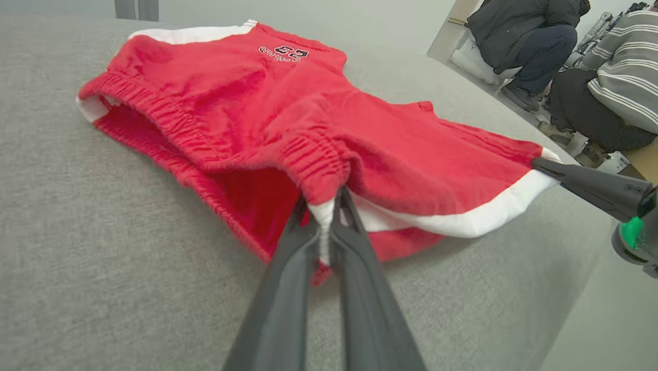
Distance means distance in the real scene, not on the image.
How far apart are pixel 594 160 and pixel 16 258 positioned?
2.362 meters

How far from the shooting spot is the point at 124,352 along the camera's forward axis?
113mm

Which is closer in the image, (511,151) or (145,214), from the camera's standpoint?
(145,214)

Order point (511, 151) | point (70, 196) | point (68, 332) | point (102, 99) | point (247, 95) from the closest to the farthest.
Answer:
point (68, 332), point (70, 196), point (102, 99), point (247, 95), point (511, 151)

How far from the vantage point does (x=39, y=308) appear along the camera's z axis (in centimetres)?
10.9

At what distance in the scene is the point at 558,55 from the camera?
1713mm

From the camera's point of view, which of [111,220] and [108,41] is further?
[108,41]

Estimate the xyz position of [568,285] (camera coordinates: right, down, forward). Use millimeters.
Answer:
(222, 93, 271)

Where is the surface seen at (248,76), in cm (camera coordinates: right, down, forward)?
(-6.6, -9.0, 22.9)

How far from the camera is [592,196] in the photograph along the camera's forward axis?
24.9cm

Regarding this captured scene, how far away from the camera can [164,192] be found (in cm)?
16.3

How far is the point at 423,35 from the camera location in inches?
40.50

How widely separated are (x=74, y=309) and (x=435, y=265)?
0.686ft

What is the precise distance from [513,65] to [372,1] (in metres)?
1.527

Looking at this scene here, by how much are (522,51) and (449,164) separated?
80.17 inches

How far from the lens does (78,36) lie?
0.239m

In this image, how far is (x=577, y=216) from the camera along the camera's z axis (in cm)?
35.9

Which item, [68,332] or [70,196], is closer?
[68,332]

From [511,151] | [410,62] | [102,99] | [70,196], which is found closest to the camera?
[70,196]

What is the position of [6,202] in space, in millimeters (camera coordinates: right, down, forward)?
(-158, 8, 127)

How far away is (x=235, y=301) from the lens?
0.142 m

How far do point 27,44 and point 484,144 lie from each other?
418 millimetres

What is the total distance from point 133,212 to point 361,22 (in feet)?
2.862
